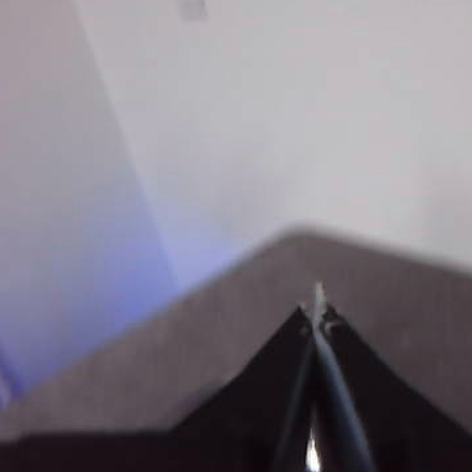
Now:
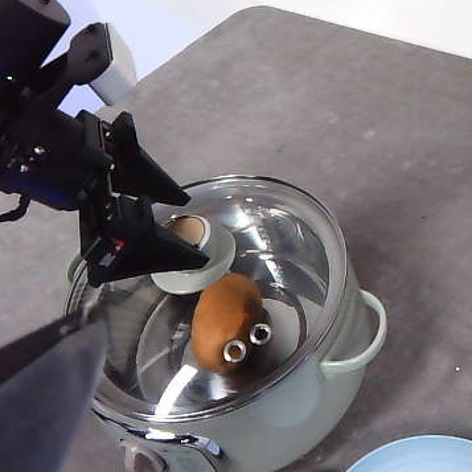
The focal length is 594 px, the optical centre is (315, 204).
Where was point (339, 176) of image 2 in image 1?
hidden
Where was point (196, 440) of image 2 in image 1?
out of view
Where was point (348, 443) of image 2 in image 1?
out of view
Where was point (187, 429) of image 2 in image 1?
out of view
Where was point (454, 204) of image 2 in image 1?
out of view
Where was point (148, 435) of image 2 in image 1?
out of view
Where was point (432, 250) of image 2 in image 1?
out of view
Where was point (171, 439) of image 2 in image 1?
out of view
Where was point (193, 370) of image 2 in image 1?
out of view
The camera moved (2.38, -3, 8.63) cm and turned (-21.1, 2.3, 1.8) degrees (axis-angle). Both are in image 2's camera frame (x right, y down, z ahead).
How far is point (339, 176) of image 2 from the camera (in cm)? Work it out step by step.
Same point in image 1: hidden, so can't triangulate
Estimated depth ≈ 74.0 cm
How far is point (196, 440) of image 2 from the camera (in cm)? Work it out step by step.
Same point in image 1: out of view, so can't triangulate
Estimated depth ≈ 42.6 cm
